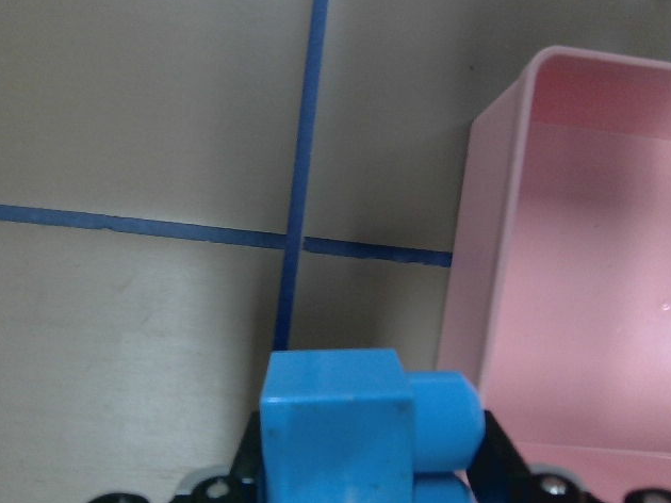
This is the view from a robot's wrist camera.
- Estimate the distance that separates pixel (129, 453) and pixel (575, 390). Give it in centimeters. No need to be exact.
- 31cm
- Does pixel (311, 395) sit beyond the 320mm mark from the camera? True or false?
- False
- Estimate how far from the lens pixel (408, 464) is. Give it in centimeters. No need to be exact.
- 14cm
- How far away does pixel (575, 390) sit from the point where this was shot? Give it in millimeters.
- 347mm
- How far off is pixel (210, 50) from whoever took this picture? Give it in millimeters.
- 321mm
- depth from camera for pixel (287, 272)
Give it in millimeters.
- 333mm
